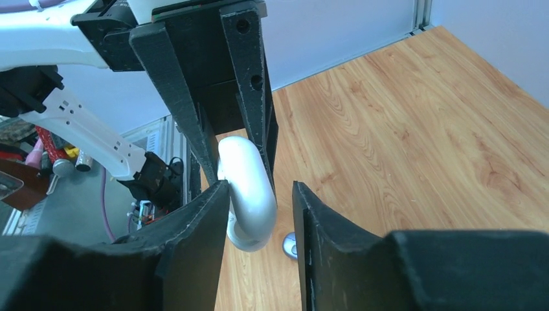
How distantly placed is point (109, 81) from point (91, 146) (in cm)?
35.2

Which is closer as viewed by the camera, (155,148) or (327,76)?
(327,76)

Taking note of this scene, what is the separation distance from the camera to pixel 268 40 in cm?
74.1

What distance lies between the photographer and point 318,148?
620mm

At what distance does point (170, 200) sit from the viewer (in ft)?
2.114

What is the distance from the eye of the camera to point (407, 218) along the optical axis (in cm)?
47.6

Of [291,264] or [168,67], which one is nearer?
[168,67]

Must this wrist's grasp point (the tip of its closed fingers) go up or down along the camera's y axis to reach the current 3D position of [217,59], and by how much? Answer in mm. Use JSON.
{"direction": "up", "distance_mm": 79}

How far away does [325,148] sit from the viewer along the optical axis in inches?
24.18

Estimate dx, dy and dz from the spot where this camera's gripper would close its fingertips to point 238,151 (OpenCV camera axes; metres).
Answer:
(-0.012, -0.019, 0.001)

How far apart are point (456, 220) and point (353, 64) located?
461 mm

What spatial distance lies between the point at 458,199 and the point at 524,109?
23.7 centimetres

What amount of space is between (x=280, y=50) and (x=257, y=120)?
2.144 feet

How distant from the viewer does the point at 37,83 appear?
394 millimetres

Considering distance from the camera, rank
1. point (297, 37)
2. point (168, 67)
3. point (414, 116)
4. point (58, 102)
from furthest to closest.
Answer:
point (297, 37) > point (414, 116) > point (58, 102) > point (168, 67)

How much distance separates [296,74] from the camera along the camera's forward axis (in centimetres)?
84.0

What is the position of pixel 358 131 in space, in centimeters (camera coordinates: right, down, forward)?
(19.1, -4.9, 61.3)

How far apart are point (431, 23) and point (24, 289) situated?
0.940 metres

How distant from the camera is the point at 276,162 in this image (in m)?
0.633

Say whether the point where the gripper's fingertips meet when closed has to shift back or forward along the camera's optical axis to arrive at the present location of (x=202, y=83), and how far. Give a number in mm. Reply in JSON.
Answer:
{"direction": "forward", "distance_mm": 41}

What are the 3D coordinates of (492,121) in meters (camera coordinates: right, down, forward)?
(0.423, -0.062, 0.527)

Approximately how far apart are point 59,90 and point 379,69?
67.2 centimetres

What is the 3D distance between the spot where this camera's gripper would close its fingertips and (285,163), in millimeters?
477

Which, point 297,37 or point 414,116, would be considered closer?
point 414,116

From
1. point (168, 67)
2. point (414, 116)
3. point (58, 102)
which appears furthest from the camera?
point (414, 116)

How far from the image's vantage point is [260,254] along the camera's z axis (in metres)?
0.522

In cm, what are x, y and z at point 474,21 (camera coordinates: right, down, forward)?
(44.9, -29.3, 60.9)
